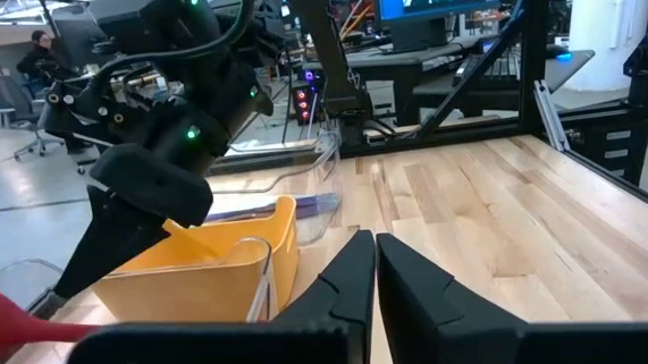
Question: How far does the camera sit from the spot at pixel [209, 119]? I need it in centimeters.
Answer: approximately 26.6 centimeters

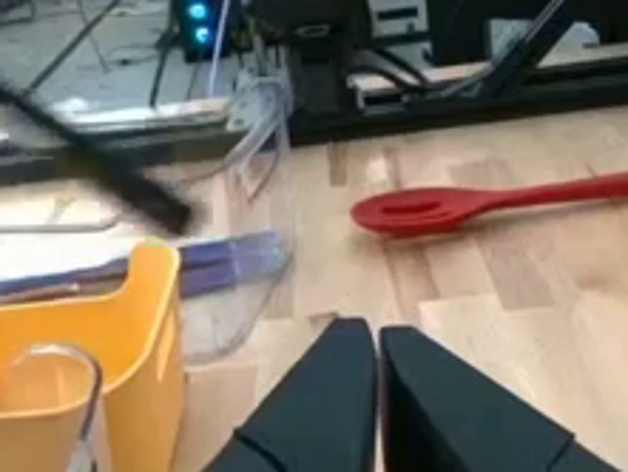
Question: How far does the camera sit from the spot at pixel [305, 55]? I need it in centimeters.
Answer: approximately 71.6 centimeters

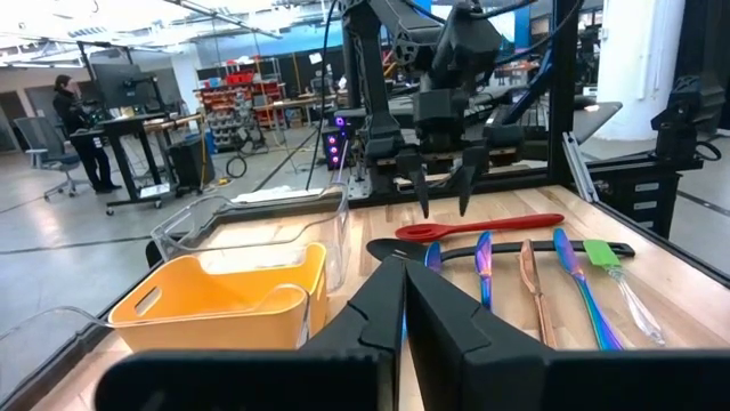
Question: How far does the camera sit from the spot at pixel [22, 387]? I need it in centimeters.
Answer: approximately 38.2 centimeters

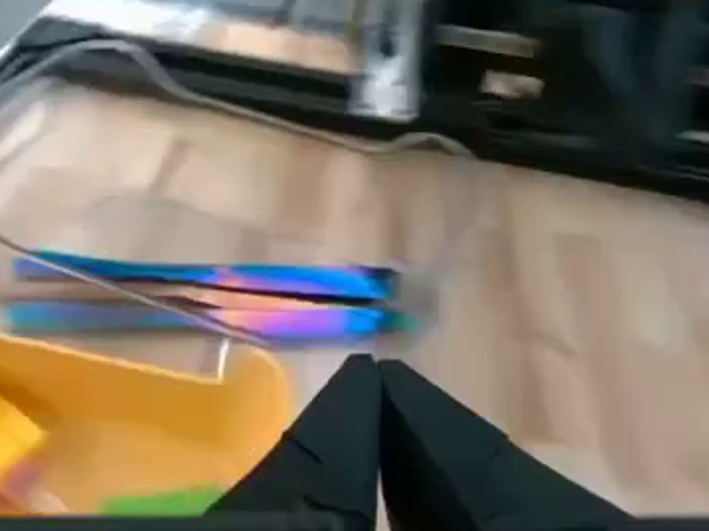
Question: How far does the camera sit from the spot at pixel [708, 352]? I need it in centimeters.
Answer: approximately 46.9 centimeters

